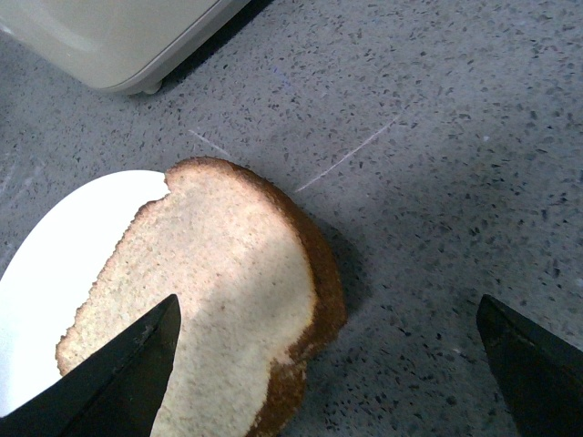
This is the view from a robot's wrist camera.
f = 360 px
1. The bread located at (210, 301): more than 9 cm from the lens or not? Write 1 for yes and 0 for no.
1
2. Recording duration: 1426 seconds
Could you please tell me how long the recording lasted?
1426 seconds
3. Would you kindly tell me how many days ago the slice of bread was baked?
Sorry, the photo can't show that.
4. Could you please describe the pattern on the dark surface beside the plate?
It is covered with many small, lighter speckles.
5. Give the depth of the spot at (488, 322) relative to the camera. Use cm.
9.6 cm
6. Is the spot at (273, 349) more in the foreground than the spot at (346, 340)? Write 1 for yes and 0 for no.
1
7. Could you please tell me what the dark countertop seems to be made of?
It seems to be made of stone or a stone-like material.
